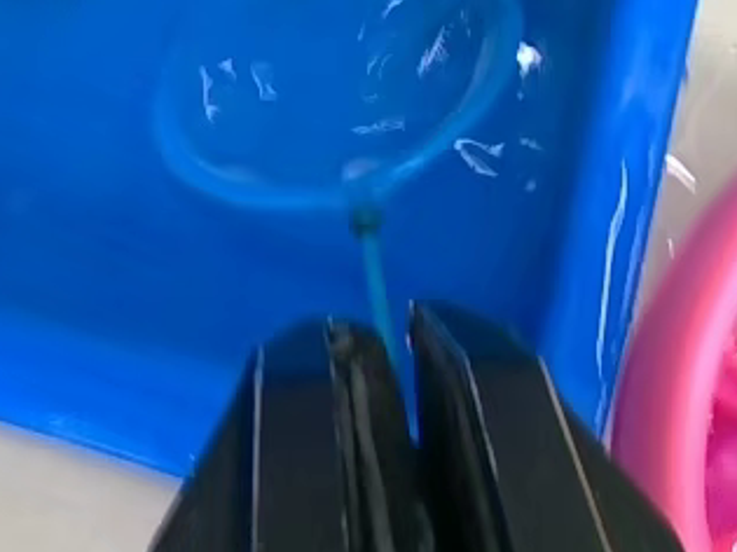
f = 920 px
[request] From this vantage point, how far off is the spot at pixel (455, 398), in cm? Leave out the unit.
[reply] 7.1
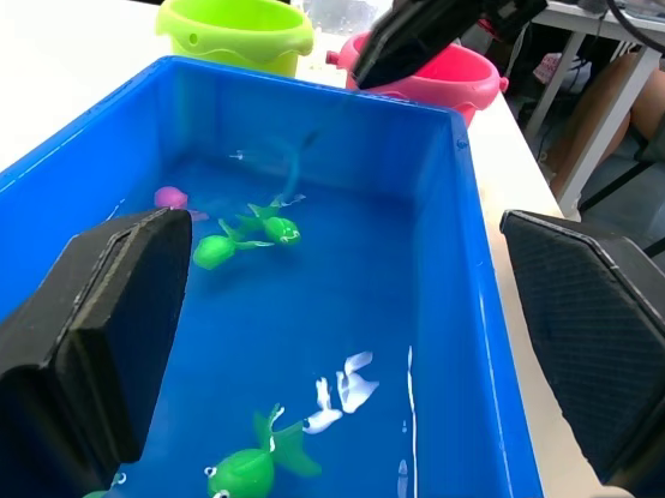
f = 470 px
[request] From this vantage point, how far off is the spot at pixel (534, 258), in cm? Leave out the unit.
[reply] 8.8
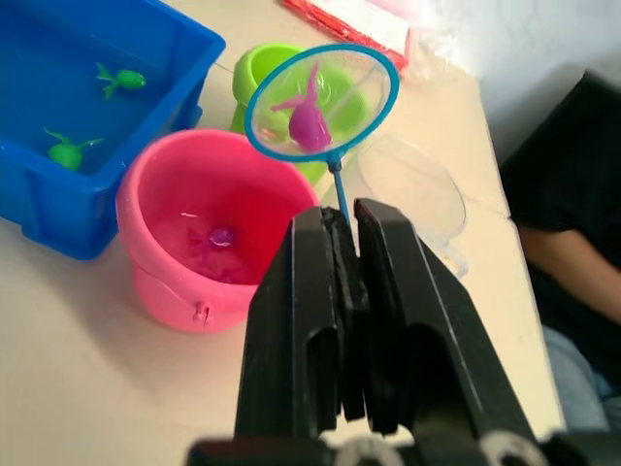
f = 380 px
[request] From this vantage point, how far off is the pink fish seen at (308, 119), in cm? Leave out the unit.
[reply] 17.7
